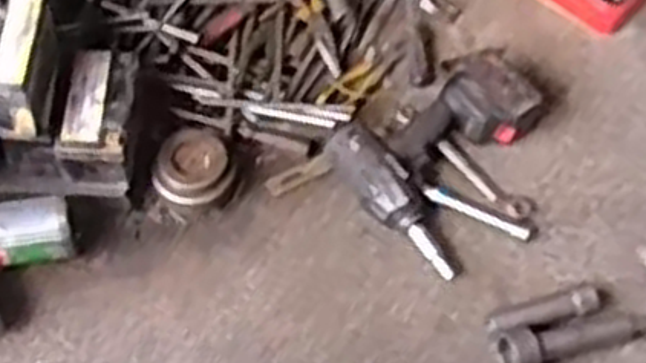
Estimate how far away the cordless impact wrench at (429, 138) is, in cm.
148.9
